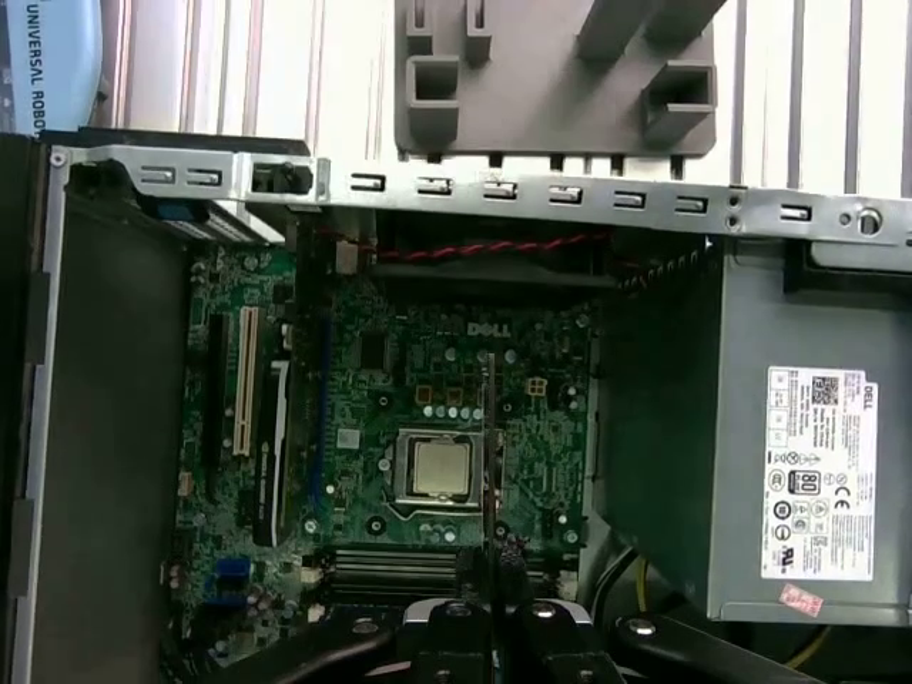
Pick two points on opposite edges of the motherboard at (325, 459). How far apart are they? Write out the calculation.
Physical span ≈ 24.2 cm
Opposite edges: (182, 448), (581, 481)
Span in the image = sqrt((581 - 182)^2 + (481 - 448)^2) = 400 px
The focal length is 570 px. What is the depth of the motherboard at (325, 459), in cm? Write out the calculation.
Depth = focal length * physical span / span in the image = 570 * 24.2 / 400 = 34.5 cm
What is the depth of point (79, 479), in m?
0.247
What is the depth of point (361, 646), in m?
0.100
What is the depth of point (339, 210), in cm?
19.5
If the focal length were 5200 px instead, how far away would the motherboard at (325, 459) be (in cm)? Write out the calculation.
Depth = focal length * physical span / span in the image = 5200 * 24.2 / 400 = 314.6 cm
